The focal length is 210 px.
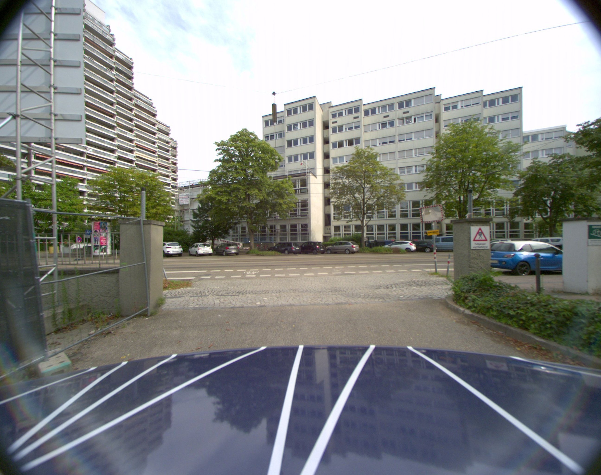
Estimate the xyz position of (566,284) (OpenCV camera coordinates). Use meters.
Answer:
(6.81, 1.16, 5.42)

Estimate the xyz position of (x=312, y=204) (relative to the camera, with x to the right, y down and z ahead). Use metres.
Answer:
(1.64, -5.47, 32.43)

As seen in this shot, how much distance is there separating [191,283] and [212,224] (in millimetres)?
18811

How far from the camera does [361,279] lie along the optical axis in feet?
30.8

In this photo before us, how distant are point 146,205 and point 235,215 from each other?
9.85 metres

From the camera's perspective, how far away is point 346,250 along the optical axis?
79.4 ft

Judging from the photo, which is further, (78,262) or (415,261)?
(415,261)

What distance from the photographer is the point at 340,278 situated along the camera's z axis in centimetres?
963

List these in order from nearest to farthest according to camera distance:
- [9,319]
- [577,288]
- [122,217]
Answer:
[9,319], [577,288], [122,217]

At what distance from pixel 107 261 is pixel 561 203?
45314mm

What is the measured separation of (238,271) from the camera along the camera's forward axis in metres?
12.3

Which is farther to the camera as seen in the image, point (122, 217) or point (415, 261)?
point (122, 217)

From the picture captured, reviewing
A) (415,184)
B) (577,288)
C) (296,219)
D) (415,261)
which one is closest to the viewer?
(577,288)

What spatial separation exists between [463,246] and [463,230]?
0.36m

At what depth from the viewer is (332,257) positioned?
19528 millimetres

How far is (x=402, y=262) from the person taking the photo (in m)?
14.9

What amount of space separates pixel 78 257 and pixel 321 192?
3539 centimetres

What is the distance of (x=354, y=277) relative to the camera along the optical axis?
998 cm

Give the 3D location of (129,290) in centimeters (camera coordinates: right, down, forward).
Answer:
(-335, 98, 412)

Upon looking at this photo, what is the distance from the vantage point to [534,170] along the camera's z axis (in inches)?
1043

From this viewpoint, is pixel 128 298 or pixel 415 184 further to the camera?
pixel 415 184

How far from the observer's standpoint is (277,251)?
24.6m

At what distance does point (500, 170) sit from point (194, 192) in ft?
147
